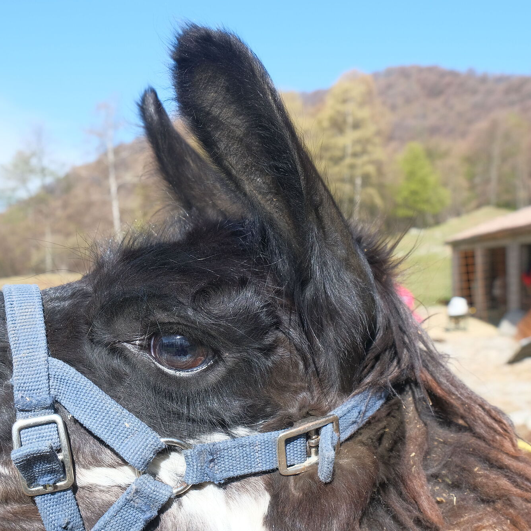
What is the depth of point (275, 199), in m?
0.40
